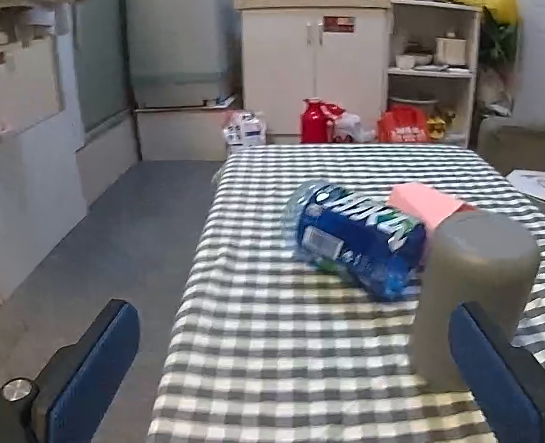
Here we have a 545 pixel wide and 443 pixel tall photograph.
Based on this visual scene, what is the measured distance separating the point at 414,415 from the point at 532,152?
42.24 inches

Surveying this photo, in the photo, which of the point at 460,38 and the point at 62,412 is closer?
the point at 62,412

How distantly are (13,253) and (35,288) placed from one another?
0.132 metres

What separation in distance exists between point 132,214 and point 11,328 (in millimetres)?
724

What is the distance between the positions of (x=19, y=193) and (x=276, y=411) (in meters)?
1.242

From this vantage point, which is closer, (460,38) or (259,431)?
(259,431)

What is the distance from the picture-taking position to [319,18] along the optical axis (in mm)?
1746

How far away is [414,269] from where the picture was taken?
31.9 cm

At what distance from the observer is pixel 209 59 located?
180.9 cm

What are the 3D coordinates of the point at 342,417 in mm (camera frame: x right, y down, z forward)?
(40, 119, 223)

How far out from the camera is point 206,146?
2.021 meters

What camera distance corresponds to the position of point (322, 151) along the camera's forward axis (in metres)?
0.619

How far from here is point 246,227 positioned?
1.390 ft

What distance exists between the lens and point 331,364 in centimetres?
26.1

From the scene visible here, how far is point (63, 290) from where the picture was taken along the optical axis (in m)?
1.132

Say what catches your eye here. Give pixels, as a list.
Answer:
- grey cup (474, 296)

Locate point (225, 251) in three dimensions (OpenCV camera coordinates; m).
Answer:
(-0.044, 0.029, 0.381)

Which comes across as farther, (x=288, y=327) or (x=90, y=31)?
(x=90, y=31)
